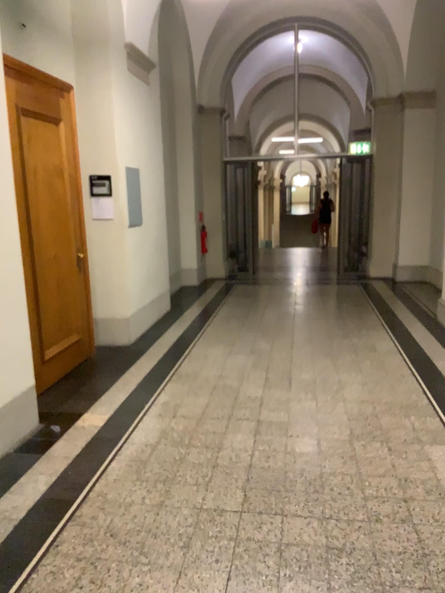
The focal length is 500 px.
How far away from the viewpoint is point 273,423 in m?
3.31

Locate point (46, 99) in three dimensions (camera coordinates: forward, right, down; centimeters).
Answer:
(402, -141, -154)

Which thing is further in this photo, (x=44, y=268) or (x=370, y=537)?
(x=44, y=268)

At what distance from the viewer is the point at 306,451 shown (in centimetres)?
294

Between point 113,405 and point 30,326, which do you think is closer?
point 30,326

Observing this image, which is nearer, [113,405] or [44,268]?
[113,405]

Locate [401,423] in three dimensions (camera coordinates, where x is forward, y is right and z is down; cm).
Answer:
(326, 117, 88)

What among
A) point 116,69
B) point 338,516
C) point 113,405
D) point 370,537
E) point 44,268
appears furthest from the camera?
point 116,69

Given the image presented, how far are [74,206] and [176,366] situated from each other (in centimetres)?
175

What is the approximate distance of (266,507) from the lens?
2441 mm

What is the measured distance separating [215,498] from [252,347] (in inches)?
99.6

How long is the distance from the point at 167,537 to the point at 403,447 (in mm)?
1521

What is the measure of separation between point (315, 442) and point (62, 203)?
2.84m

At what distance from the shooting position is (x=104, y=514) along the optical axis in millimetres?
2422

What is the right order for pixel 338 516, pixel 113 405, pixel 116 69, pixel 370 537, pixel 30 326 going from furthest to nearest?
pixel 116 69 > pixel 113 405 > pixel 30 326 > pixel 338 516 > pixel 370 537

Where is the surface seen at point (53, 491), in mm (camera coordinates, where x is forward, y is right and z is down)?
(2613, -883, 1056)

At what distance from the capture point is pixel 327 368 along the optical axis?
171 inches

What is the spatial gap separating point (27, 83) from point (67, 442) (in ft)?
8.41

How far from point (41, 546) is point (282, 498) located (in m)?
1.15

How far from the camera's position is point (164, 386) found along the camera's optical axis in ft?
13.2

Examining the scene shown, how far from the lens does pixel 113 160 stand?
4.91 meters

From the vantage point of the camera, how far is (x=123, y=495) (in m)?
2.57

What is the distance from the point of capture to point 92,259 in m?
4.97
